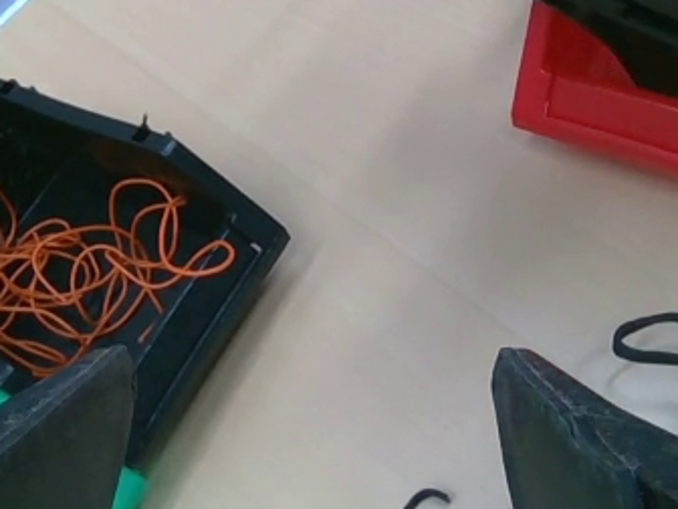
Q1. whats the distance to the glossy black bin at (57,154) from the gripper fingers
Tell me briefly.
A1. The distance from the fingertips to the glossy black bin at (57,154) is 0.304 m.

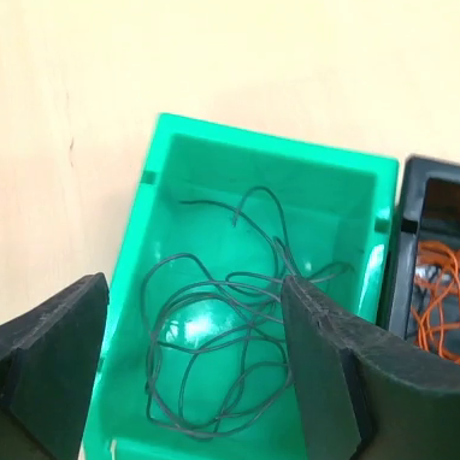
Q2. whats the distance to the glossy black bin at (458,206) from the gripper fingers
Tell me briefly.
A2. The distance from the fingertips to the glossy black bin at (458,206) is 0.163 m.

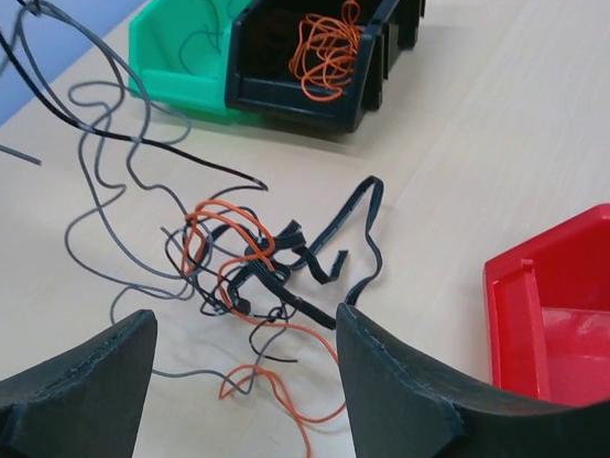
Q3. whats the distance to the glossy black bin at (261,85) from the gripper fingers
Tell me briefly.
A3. The distance from the fingertips to the glossy black bin at (261,85) is 0.260 m.

